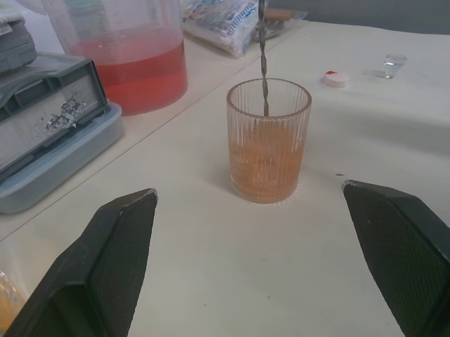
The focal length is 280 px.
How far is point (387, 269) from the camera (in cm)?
7.5
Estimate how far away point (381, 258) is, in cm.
7.7
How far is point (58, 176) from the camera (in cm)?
28.4
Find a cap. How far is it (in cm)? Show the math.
Location: (335, 78)
Endpoints: (323, 78), (348, 80)
Span in pixels = sqrt((348 - 323)**2 + (80 - 78)**2) = 25 px
Physical span ~ 3.8 cm
Depth = focal length * physical span / span in pixels = 280 * 3.8 / 25 = 42.6 cm
